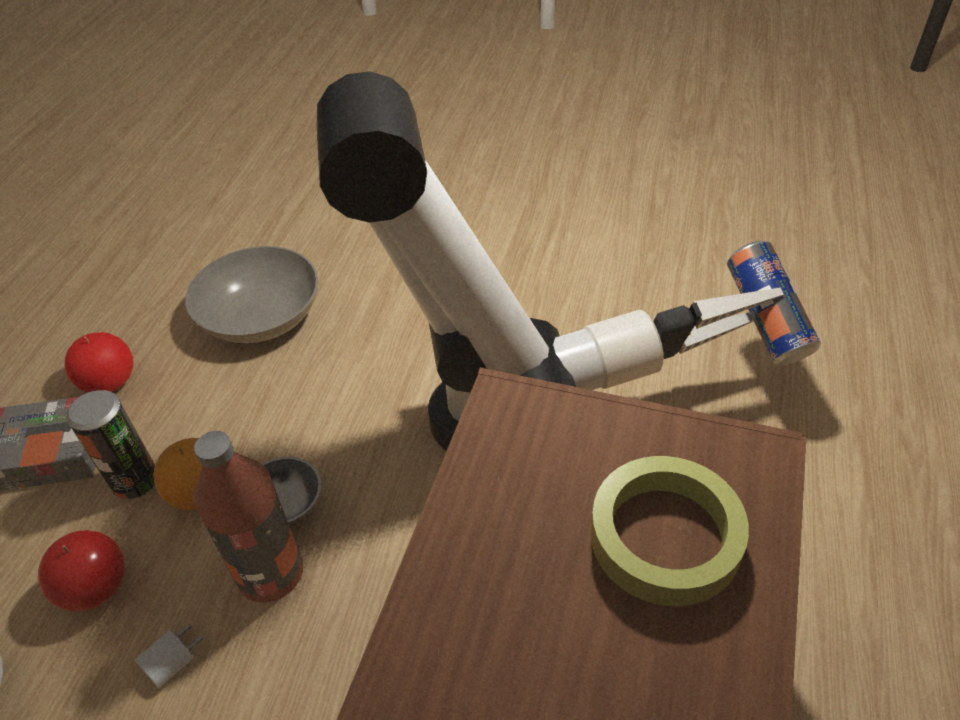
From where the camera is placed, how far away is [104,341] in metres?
1.008

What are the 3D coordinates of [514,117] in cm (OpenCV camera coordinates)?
(6.0, -42.4, 144.7)

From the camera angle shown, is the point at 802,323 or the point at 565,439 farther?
the point at 802,323

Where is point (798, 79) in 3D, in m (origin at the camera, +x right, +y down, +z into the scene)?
(0.577, -0.508, 1.498)

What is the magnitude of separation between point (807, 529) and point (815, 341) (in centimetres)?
19.9

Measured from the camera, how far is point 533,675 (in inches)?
20.03

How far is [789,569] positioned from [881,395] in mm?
530

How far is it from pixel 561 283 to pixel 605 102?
0.487 m

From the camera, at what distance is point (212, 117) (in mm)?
1485

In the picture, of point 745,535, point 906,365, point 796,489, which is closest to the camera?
point 745,535

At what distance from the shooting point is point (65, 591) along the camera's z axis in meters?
0.794

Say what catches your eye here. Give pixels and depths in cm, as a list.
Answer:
- bottle [246,520]: 73.5 cm
- can [112,443]: 86.0 cm

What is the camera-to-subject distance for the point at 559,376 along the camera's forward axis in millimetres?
839

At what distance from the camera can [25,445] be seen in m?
0.942

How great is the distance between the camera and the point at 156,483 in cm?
88.3

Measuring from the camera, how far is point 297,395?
1.028 meters

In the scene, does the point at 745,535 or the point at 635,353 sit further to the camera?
the point at 635,353

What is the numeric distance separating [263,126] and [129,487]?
77.6 centimetres
